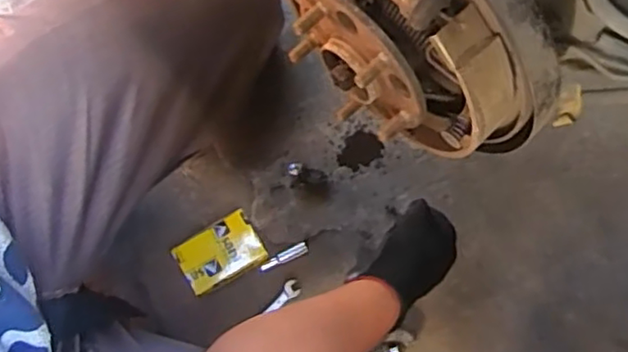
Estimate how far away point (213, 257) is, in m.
0.772
